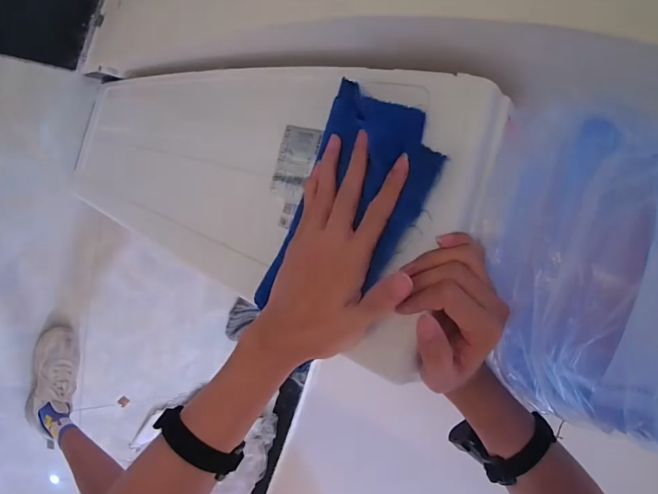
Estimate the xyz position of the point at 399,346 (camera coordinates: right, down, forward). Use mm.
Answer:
(53, 72, 301)

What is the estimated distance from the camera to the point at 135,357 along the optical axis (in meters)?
0.983

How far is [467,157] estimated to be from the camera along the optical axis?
29.2cm

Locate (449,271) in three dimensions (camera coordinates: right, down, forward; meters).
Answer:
(0.082, 0.016, 0.275)

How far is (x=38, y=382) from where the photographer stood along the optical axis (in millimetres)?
727

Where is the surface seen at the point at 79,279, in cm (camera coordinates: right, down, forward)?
(-54.9, 7.2, 80.6)

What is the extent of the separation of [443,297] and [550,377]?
0.343 feet

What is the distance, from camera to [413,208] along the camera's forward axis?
303 mm

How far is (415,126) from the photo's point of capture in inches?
12.03

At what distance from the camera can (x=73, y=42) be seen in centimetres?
62.7

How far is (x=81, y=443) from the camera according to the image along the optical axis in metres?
0.665

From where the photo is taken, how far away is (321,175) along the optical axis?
336mm

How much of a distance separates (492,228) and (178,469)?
0.972ft

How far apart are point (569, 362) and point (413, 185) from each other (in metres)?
0.172

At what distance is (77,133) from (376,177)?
692 millimetres

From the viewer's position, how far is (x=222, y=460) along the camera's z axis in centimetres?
29.1
